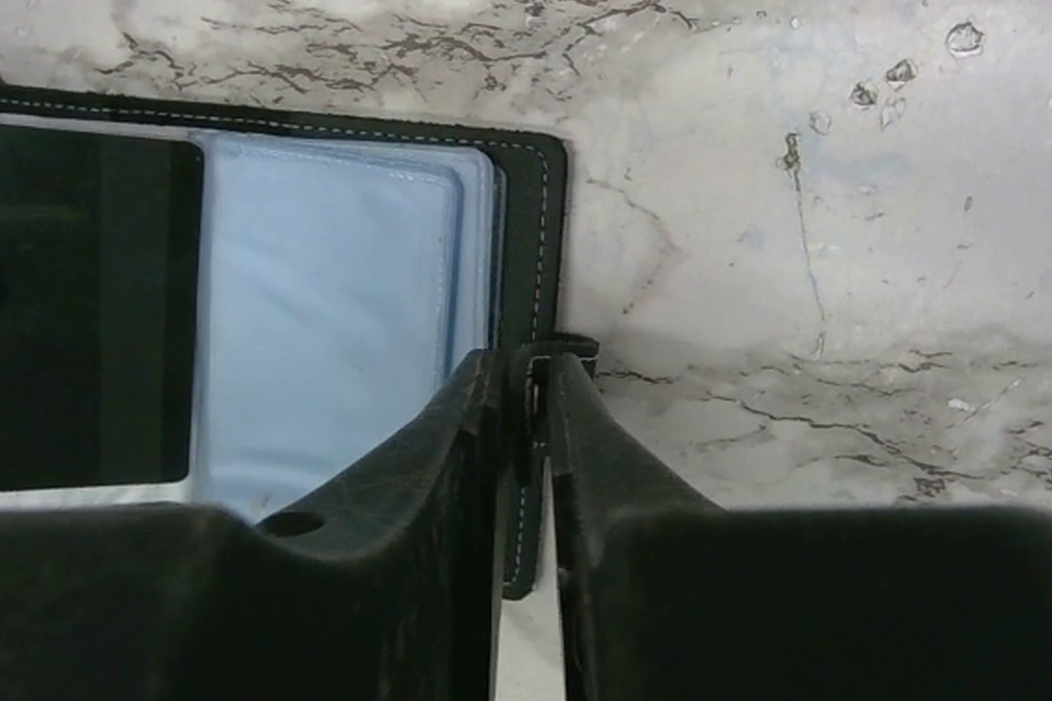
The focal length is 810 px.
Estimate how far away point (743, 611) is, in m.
0.03
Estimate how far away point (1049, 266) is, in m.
0.15
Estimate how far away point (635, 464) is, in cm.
9.1
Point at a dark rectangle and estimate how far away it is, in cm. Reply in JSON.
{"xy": [51, 392], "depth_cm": 17.2}
